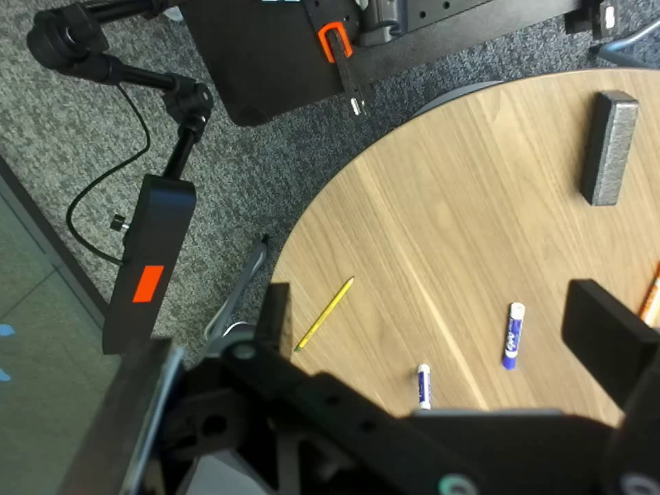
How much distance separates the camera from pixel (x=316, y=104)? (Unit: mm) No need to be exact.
1407
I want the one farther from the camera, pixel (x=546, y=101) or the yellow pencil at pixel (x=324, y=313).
yellow pencil at pixel (x=324, y=313)
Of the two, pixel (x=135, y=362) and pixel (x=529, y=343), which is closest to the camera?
pixel (x=135, y=362)
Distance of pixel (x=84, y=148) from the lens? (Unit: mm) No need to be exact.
1589
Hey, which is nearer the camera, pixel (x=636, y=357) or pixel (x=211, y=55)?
pixel (x=636, y=357)
